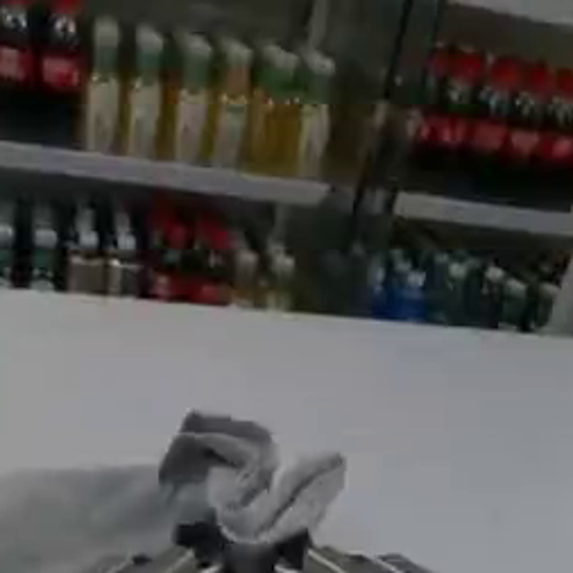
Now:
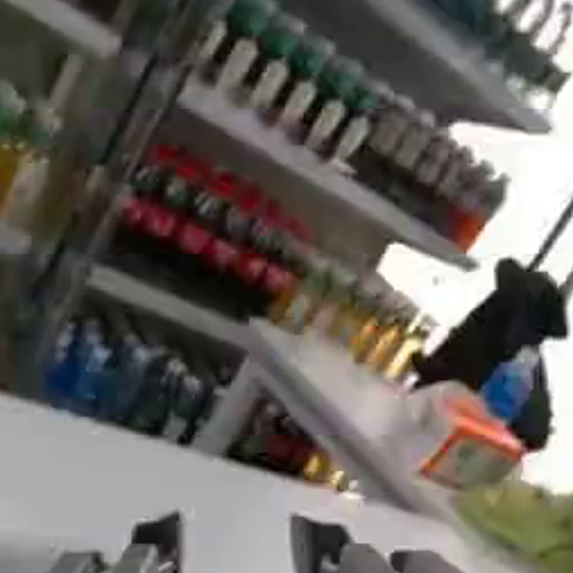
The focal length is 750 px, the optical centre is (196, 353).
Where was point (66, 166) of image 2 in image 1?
[342, 105]
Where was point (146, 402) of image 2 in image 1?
[471, 316]
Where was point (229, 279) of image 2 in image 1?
[536, 168]
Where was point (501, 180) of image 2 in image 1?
out of view
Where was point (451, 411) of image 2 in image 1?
out of view
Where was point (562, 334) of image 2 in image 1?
out of view
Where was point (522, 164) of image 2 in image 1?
out of view
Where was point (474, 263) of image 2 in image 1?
out of view
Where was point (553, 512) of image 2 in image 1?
out of view
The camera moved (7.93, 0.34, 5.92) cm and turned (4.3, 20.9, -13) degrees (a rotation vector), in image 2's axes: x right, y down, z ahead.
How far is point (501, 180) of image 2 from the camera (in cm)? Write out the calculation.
In image 1: out of view, so can't triangulate
Estimated depth ≈ 168.9 cm
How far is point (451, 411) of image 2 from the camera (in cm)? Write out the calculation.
In image 1: out of view, so can't triangulate
Estimated depth ≈ 101.4 cm
